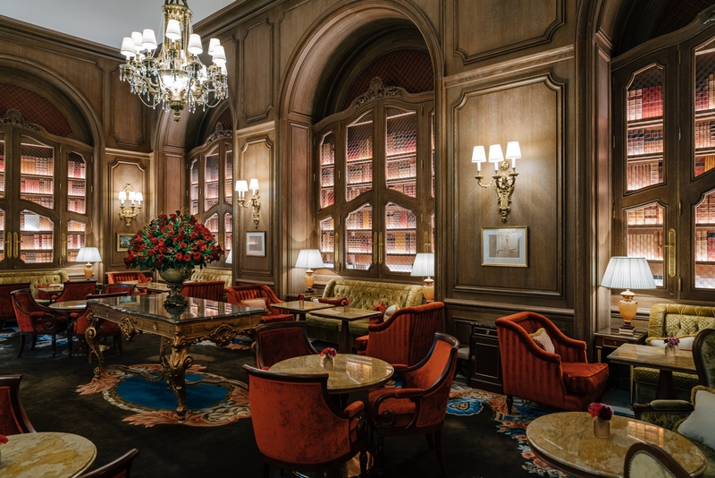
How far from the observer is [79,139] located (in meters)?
9.99

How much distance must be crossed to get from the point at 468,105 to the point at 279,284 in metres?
3.94

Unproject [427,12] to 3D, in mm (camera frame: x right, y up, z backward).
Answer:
(824, 2651, -5898)

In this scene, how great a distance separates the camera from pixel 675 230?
4.77 metres

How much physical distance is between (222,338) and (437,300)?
2.53 metres

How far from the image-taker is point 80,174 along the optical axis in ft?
33.0

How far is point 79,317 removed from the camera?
6148mm

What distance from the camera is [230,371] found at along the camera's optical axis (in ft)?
18.7

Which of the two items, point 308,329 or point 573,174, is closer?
point 573,174

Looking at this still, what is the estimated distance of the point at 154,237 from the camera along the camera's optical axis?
4.64m

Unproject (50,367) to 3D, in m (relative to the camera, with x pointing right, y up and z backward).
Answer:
(-3.60, -1.51, -5.89)

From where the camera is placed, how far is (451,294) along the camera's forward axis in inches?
222

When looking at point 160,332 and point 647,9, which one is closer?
point 160,332

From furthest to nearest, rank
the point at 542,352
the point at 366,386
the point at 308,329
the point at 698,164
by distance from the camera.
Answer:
the point at 308,329 > the point at 698,164 > the point at 542,352 > the point at 366,386

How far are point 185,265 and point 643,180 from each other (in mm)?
4547

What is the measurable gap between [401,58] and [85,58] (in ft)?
20.9

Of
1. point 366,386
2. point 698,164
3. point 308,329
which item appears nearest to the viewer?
point 366,386

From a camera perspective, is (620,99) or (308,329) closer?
(620,99)

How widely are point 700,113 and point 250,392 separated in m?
4.65

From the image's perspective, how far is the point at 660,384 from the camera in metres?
3.69

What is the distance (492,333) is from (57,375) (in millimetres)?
4714

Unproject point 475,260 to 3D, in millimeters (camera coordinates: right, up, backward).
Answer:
(1275, -228, -5445)

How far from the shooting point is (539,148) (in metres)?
5.00
